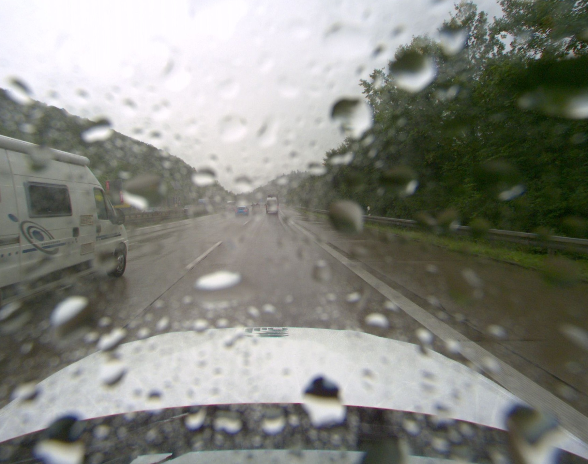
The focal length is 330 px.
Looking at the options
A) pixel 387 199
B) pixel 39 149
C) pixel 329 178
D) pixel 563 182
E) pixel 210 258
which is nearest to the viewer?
pixel 39 149

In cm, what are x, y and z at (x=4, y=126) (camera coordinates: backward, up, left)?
(-358, 127, 356)

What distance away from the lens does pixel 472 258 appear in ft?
32.2

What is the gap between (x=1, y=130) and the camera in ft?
12.2

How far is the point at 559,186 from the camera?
12.7 metres

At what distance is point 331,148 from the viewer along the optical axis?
162 ft

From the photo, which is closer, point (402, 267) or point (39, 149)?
point (39, 149)

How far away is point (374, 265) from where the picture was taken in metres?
8.31

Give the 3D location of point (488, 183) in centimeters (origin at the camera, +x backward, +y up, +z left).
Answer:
(-1555, 217, -844)

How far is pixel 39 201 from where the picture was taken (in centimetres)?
430

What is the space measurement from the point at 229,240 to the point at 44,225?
921cm

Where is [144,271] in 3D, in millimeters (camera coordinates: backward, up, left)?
(-7078, -868, 3325)

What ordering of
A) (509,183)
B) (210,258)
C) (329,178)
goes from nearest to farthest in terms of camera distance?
(210,258)
(509,183)
(329,178)

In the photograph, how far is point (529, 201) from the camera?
43.8ft

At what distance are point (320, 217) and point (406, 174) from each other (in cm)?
1379

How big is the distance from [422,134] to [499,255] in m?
14.8

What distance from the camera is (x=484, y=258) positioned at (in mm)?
9317

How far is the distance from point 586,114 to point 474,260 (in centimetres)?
629

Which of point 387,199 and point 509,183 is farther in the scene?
point 387,199

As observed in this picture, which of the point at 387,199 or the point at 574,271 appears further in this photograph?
the point at 387,199

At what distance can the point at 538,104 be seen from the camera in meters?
12.8

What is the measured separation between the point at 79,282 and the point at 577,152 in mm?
14641

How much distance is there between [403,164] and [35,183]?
75.3 ft
